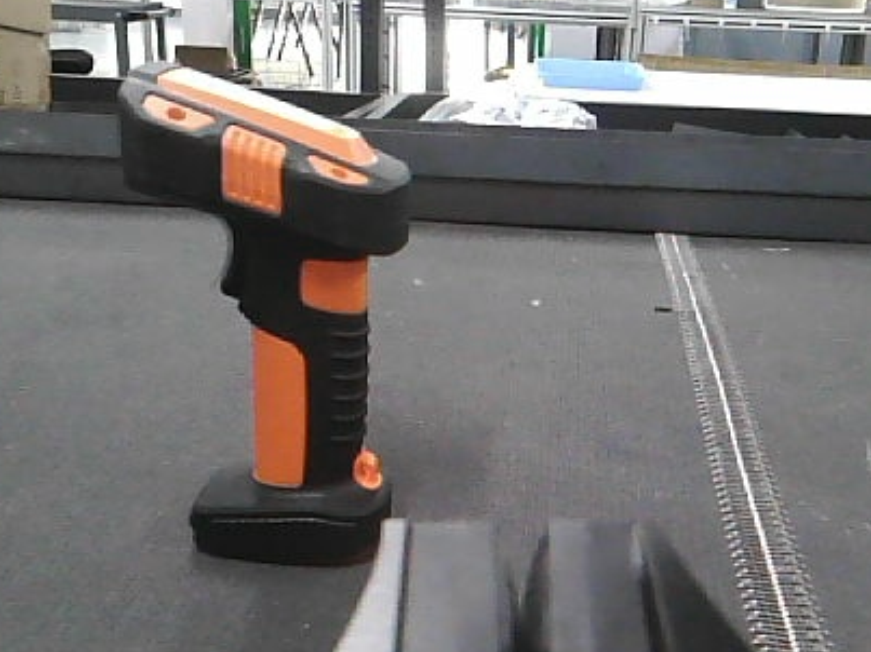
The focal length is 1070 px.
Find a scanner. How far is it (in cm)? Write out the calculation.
Pixel: (286, 324)
Edges: (263, 96), (263, 560)
Apparent size = 560 - 96 = 464 px
Actual size ≈ 17.9 cm
Depth = focal length × actual size / apparent size = 1070 × 17.9 / 464 = 41.3 cm
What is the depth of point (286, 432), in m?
0.42
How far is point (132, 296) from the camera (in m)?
0.72
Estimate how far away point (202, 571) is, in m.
0.42
